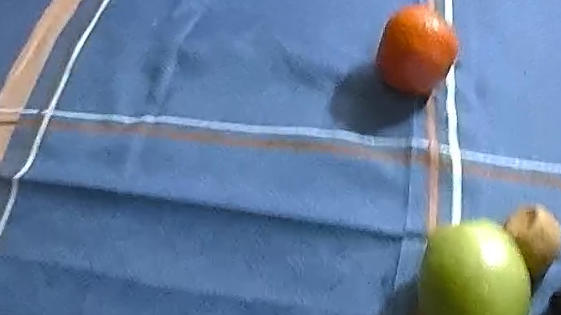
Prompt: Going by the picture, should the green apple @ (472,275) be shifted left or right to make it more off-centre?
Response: right

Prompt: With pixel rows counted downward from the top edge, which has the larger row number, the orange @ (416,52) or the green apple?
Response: the green apple

